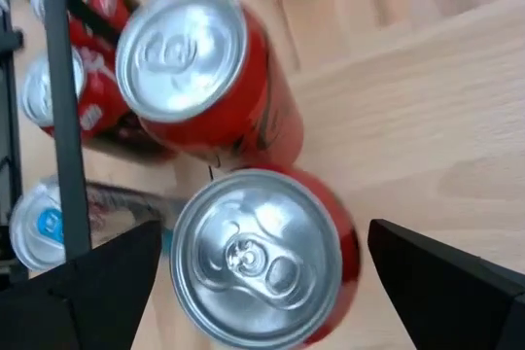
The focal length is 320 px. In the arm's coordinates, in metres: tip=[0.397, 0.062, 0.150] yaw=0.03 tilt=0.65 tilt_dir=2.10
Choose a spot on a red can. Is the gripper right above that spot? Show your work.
Red can: pixel (256, 258)
Where the gripper would land: (268, 230)
Offset right in the image ≈ -0.001 m
Offset up in the image ≈ -0.009 m
Image right, in the arm's axes = (cos(yaw), sin(yaw)) = (cos(0.03), sin(0.03)) = (1.000, 0.030)
Image up, in the arm's axes = (-sin(yaw), cos(yaw)) = (-0.030, 1.000)
Move = offset right × image right + offset up × image up = -0.001 × (1.000, 0.030) + (-0.009) × (-0.030, 1.000) = (-0.001, -0.009) m
Target = tip + move = (0.397, 0.062) + (-0.001, -0.009) = (0.396, 0.053) m
Distance to move = √((-0.001)² + (-0.009)²) = 0.009 m
Lined up (within 0.02 m)? 0.009 < 0.02, so yes
